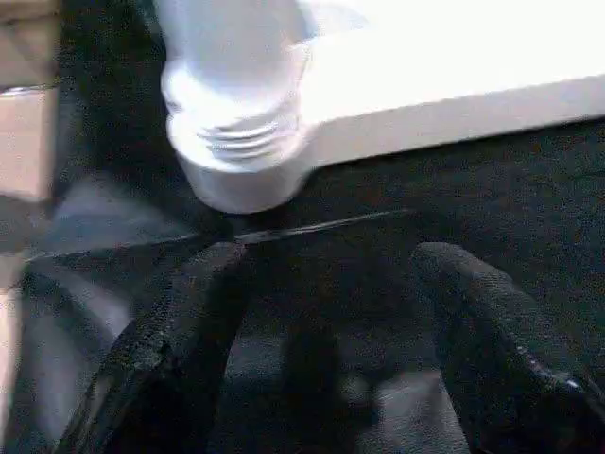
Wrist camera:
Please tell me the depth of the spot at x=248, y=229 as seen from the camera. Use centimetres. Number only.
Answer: 19.5
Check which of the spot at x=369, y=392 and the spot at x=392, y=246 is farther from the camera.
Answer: spot at x=392, y=246
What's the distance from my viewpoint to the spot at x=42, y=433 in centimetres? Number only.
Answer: 15.5
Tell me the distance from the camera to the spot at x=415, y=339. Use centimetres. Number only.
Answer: 17.4
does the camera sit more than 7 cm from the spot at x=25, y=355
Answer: Yes.
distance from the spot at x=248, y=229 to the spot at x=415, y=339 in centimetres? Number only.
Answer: 9.9
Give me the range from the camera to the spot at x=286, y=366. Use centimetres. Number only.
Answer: 16.7
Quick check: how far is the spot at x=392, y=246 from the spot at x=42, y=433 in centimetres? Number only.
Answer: 17.9
